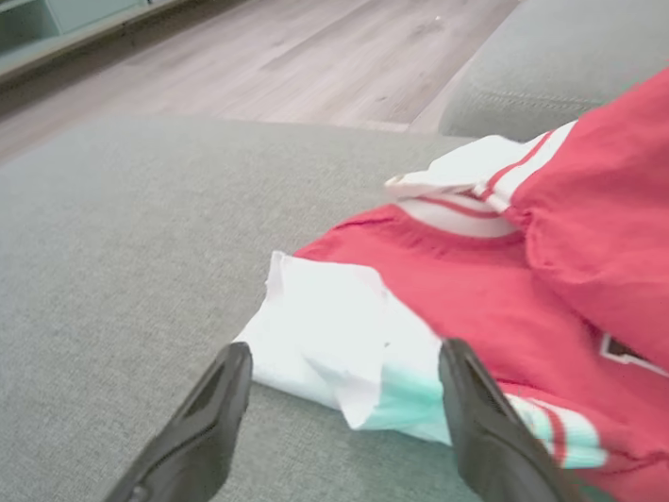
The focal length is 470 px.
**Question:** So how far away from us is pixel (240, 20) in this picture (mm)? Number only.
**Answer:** 2450

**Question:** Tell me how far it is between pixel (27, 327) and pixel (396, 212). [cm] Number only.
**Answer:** 20.4

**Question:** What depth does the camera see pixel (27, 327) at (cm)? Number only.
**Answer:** 24.4

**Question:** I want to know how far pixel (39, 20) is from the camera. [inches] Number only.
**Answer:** 74.5

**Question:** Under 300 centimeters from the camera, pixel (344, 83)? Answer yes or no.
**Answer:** yes

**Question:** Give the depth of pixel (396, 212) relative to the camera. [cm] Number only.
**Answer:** 23.6

